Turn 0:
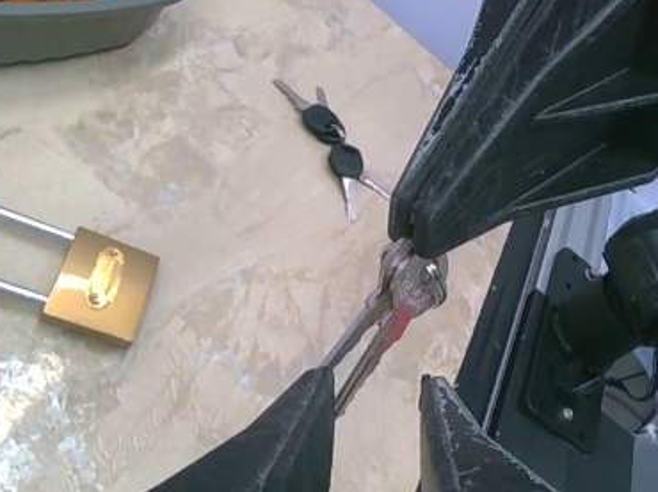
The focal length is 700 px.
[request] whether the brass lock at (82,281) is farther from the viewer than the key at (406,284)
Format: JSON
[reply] {"estimate": true}
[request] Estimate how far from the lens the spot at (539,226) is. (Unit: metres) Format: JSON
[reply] {"estimate_m": 0.646}
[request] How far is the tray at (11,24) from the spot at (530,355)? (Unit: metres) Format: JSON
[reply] {"estimate_m": 0.398}
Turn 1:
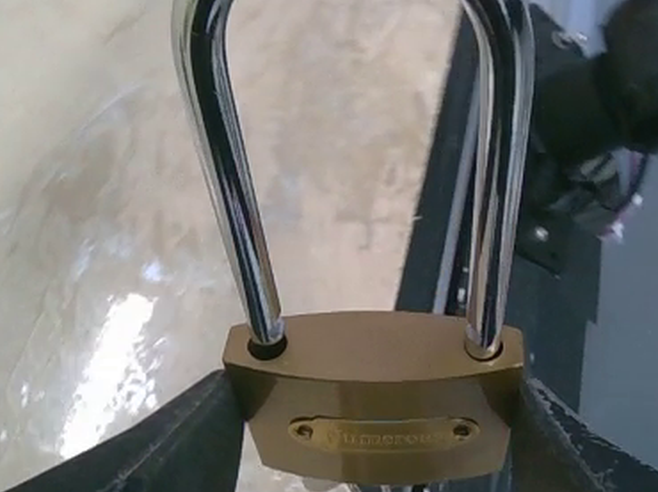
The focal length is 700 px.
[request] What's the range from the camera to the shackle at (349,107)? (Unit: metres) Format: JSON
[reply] {"estimate_m": 0.380}
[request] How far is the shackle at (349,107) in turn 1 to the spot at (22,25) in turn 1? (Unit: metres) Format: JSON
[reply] {"estimate_m": 0.160}
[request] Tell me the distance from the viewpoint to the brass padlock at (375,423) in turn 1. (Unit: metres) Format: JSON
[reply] {"estimate_m": 0.134}
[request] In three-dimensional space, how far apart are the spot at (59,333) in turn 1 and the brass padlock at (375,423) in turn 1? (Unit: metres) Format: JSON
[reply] {"estimate_m": 0.169}
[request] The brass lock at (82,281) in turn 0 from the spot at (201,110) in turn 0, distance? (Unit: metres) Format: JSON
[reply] {"estimate_m": 0.177}
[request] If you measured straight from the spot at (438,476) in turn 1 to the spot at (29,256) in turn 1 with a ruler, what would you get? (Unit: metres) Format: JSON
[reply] {"estimate_m": 0.185}
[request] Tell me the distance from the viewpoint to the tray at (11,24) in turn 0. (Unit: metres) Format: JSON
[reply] {"estimate_m": 0.389}
